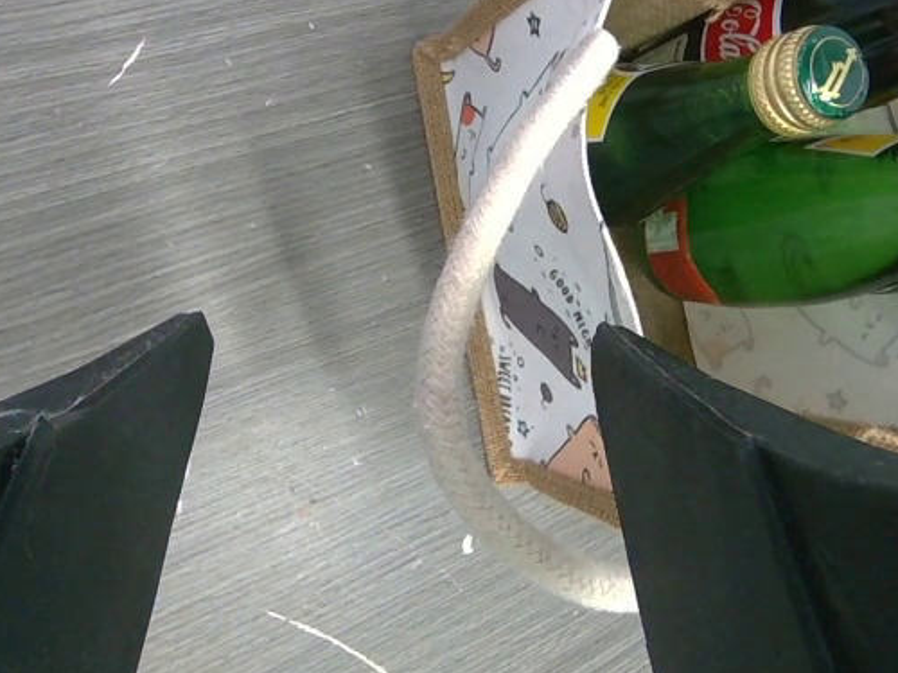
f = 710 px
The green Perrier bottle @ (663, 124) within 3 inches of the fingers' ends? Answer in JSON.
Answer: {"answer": false}
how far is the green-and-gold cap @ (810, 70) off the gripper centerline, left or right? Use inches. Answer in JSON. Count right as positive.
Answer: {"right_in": 4.1}
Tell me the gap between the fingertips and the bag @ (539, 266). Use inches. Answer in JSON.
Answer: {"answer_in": 4.7}
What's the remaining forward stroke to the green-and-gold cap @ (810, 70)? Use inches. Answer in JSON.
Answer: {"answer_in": 2.6}
